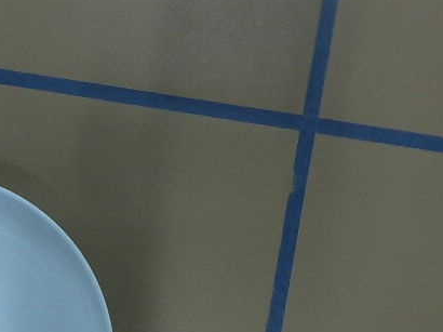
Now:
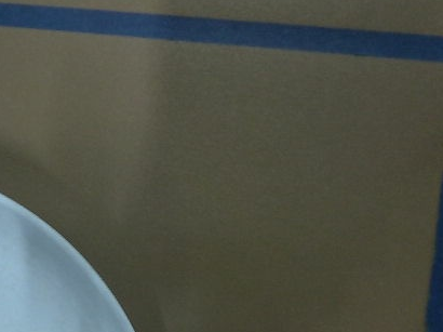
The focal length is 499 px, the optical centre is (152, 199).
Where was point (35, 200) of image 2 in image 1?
[36, 199]
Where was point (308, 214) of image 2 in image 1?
[207, 216]
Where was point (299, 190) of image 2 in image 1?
[203, 201]
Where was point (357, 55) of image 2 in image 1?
[241, 121]
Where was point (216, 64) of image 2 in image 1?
[156, 120]
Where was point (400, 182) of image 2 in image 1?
[263, 200]
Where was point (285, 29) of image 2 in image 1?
[200, 102]
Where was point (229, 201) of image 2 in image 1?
[160, 206]
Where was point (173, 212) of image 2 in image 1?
[125, 211]
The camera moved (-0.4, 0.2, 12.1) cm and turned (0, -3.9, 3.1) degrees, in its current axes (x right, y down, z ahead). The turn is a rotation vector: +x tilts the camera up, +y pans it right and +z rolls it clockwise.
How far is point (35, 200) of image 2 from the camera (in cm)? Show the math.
Match in image 1: (36, 199)
Lens distortion: small
Corrected for the turn = (36, 199) rotated by (0, 3.9, -3.1) degrees = (71, 204)
Parallax in x = 71 − 35 = 36 px
Pixels from centre = 71 − 152 = -81 px
Depth = (focal length × move right − pixels from centre × move ahead) ÷ parallax = (499 × (-0.4) − (-81) × 12.1) ÷ 36 = (-199.6 − (-980.1)) ÷ 36 = 780.5 ÷ 36 = 21.7 cm
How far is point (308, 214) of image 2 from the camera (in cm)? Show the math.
Match in image 1: (207, 216)
Lens distortion: small
Corrected for the turn = (207, 216) rotated by (0, 3.9, -3.1) degrees = (243, 212)
Parallax in x = 243 − 308 = -65 px
Pixels from centre = 243 − 152 = 91 px
Depth = (focal length × move right − pixels from centre × move ahead) ÷ parallax = (499 × (-0.4) − 91 × 12.1) ÷ (-65) = (-199.6 − 1101.1) ÷ (-65) = -1300.7 ÷ (-65) = 20.0 cm
